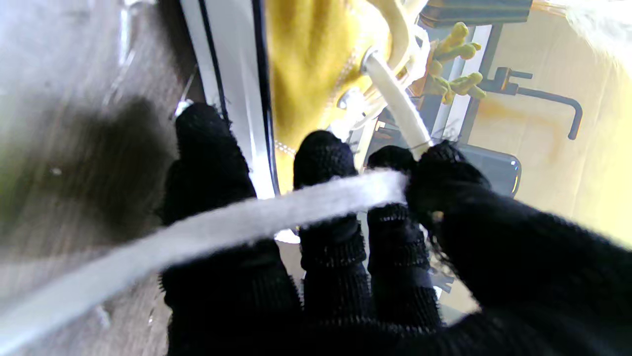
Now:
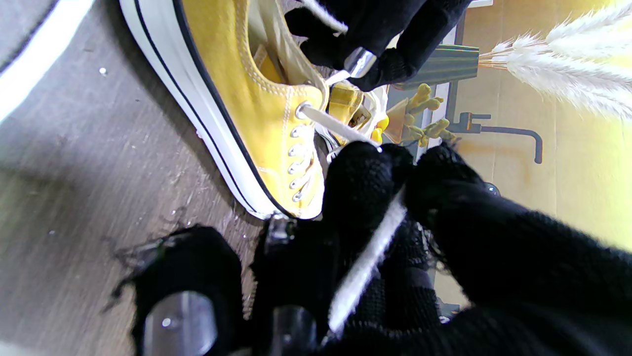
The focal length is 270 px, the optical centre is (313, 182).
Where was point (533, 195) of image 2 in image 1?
[556, 174]
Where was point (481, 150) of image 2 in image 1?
[512, 116]
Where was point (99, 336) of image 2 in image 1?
out of view
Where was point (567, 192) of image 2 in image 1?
[592, 174]
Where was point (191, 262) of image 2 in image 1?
on the gripper
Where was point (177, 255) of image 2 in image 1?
on the gripper
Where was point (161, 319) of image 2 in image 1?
moved
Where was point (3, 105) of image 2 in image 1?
out of view
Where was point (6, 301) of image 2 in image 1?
out of view
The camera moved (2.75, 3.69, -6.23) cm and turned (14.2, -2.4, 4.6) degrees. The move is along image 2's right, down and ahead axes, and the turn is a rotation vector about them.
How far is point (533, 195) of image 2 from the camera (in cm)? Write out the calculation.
Match in image 1: (556, 174)
Lens distortion: small
Corrected for the turn = (556, 174) rotated by (-14.2, 2.4, -4.6) degrees = (582, 221)
Shift in x = 582 - 533 = 49 px
Pixels from centre = 582 - 313 = 269 px
Depth = (focal length · move right - pixels from centre · move ahead) / shift = (270 · 2.75 - 269 · (-6.23)) / 49 = (742.5 - (-1675.87)) / 49 = 2418.37 / 49 = 49.4 cm
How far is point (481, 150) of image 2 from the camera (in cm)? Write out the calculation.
Match in image 1: (512, 116)
Lens distortion: small
Corrected for the turn = (512, 116) rotated by (-14.2, 2.4, -4.6) degrees = (519, 167)
Shift in x = 519 - 481 = 38 px
Pixels from centre = 519 - 313 = 206 px
Depth = (focal length · move right - pixels from centre · move ahead) / shift = (270 · 2.75 - 206 · (-6.23)) / 38 = (742.5 - (-1283.38)) / 38 = 2025.88 / 38 = 53.3 cm
